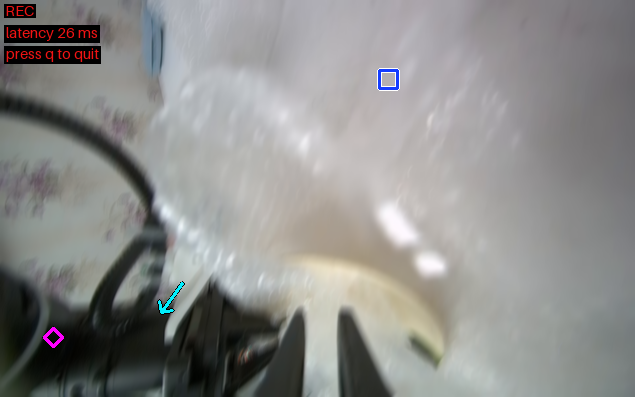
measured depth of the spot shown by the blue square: 0.144 metres
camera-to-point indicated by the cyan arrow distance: 0.163 metres
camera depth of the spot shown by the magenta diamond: 0.129 metres
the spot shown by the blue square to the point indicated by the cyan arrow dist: 0.220 metres
